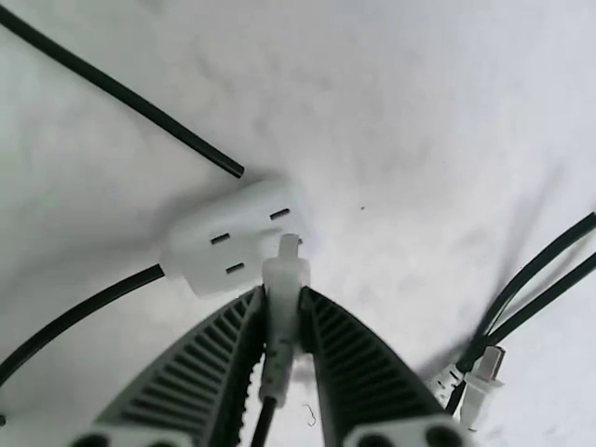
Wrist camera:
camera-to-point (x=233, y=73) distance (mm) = 139
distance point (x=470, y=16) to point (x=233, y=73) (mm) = 79
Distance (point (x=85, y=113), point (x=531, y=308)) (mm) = 193
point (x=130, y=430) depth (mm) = 76
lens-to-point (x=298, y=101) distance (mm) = 144
